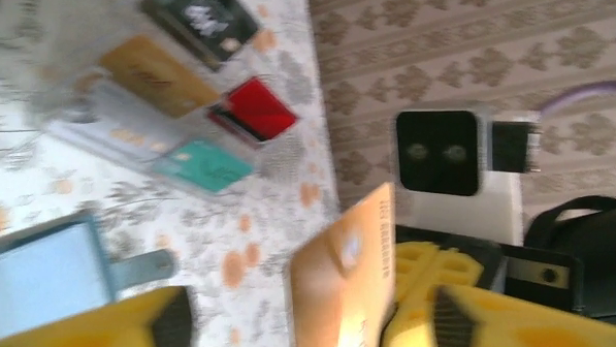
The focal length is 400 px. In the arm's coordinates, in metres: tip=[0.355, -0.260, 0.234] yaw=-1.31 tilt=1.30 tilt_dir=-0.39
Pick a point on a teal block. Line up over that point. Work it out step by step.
Teal block: at (203, 166)
Spot straight below the gripper: (312, 303)
Gap right in the picture: about 0.169 m, after correcting for the viewing angle (in raw pixels, the point is left of the landing spot)
Gap up in the picture: about 0.132 m
Picture right, in the arm's axes = (cos(yaw), sin(yaw)) = (cos(-1.31), sin(-1.31)) = (0.258, -0.966)
Picture up, in the arm's axes = (-sin(yaw), cos(yaw)) = (0.966, 0.258)
Move = gap right * picture right + gap up * picture up = 0.169 * (0.258, -0.966) + 0.132 * (0.966, 0.258) = (0.171, -0.129) m
New position = tip + move = (0.355, -0.260) + (0.171, -0.129) = (0.526, -0.389) m
Length of the move = sqrt(0.171^2 + (-0.129)^2) = 0.214 m
Lined up before moving (within 0.02 m)? 0.214 >= 0.02, so no
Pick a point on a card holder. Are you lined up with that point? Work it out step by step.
Card holder: at (33, 280)
Spot straight below the gripper: (312, 303)
Gap right in the picture: about 0.058 m, after correcting for the viewing angle (in raw pixels, the point is left of the landing spot)
Gap up in the picture: about 0.024 m
Picture right, in the arm's axes = (cos(yaw), sin(yaw)) = (cos(-1.31), sin(-1.31)) = (0.258, -0.966)
Picture up, in the arm's axes = (-sin(yaw), cos(yaw)) = (0.966, 0.258)
Move = gap right * picture right + gap up * picture up = 0.058 * (0.258, -0.966) + 0.024 * (0.966, 0.258) = (0.038, -0.050) m
New position = tip + move = (0.355, -0.260) + (0.038, -0.050) = (0.393, -0.310) m
Length of the move = sqrt(0.038^2 + (-0.050)^2) = 0.063 m
Lined up (within 0.02 m)? 0.063 >= 0.02, so no
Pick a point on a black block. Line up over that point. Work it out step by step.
Black block: at (200, 10)
Spot straight below the gripper: (312, 303)
Gap right in the picture: about 0.073 m, after correcting for the viewing angle (in raw pixels, the point is left of the landing spot)
Gap up in the picture: about 0.204 m
Picture right, in the arm's axes = (cos(yaw), sin(yaw)) = (cos(-1.31), sin(-1.31)) = (0.258, -0.966)
Picture up, in the arm's axes = (-sin(yaw), cos(yaw)) = (0.966, 0.258)
Move = gap right * picture right + gap up * picture up = 0.073 * (0.258, -0.966) + 0.204 * (0.966, 0.258) = (0.216, -0.018) m
New position = tip + move = (0.355, -0.260) + (0.216, -0.018) = (0.571, -0.278) m
Length of the move = sqrt(0.216^2 + (-0.018)^2) = 0.217 m
Lined up before moving (within 0.02 m)? 0.217 >= 0.02, so no
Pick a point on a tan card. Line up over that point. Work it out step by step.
Tan card: at (157, 73)
Spot straight below the gripper: (312, 303)
Gap right in the picture: about 0.074 m, after correcting for the viewing angle (in raw pixels, the point is left of the landing spot)
Gap up in the picture: about 0.161 m
Picture right, in the arm's axes = (cos(yaw), sin(yaw)) = (cos(-1.31), sin(-1.31)) = (0.258, -0.966)
Picture up, in the arm's axes = (-sin(yaw), cos(yaw)) = (0.966, 0.258)
Move = gap right * picture right + gap up * picture up = 0.074 * (0.258, -0.966) + 0.161 * (0.966, 0.258) = (0.175, -0.030) m
New position = tip + move = (0.355, -0.260) + (0.175, -0.030) = (0.530, -0.290) m
Length of the move = sqrt(0.175^2 + (-0.030)^2) = 0.178 m
Lined up before moving (within 0.02 m)? 0.178 >= 0.02, so no
